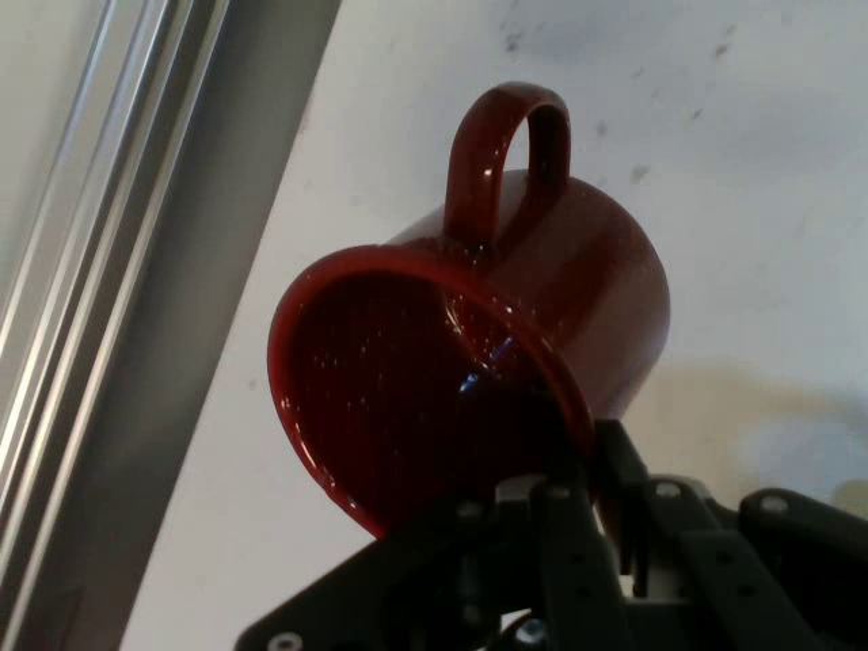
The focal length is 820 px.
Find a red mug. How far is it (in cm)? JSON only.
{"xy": [441, 358], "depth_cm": 24.7}
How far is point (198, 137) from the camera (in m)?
0.558
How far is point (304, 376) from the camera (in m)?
0.207
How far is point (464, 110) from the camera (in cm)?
40.7
